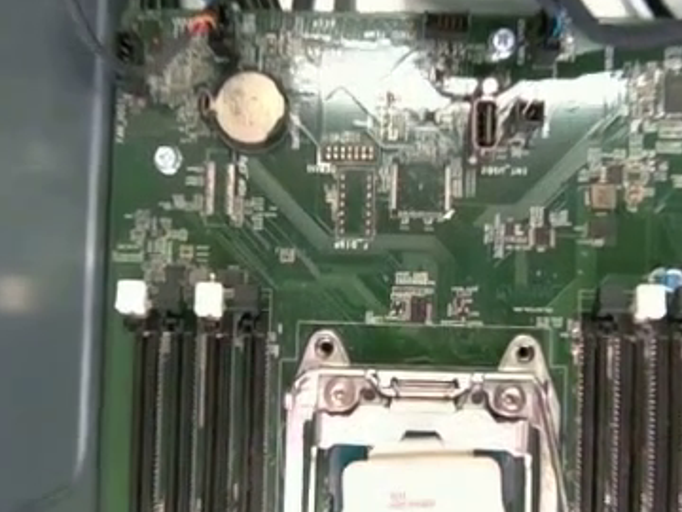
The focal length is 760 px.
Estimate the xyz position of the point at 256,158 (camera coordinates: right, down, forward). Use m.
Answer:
(-0.024, -0.028, 0.217)

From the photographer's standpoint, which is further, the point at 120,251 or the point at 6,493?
the point at 120,251

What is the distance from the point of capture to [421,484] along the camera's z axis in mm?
197

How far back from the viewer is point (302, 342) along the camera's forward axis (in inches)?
8.31

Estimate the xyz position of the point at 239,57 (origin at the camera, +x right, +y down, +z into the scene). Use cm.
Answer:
(-2.9, -5.7, 22.0)

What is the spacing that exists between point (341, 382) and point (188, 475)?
1.96 inches

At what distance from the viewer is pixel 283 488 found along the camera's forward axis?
206mm

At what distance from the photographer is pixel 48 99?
185 mm

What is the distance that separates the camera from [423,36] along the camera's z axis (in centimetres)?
21.8

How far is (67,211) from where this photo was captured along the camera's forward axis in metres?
0.196

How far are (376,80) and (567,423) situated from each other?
0.362ft

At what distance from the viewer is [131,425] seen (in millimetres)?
208

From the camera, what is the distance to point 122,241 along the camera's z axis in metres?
0.217

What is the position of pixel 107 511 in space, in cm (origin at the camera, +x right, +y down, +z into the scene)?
(-6.5, 7.1, 20.8)

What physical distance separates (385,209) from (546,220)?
4.5cm

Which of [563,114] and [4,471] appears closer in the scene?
[4,471]

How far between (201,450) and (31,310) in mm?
61

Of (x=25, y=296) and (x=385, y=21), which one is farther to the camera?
(x=385, y=21)

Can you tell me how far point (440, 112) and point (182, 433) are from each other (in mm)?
115

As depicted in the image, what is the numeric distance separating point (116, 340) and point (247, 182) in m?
0.057

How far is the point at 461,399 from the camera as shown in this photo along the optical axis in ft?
0.664
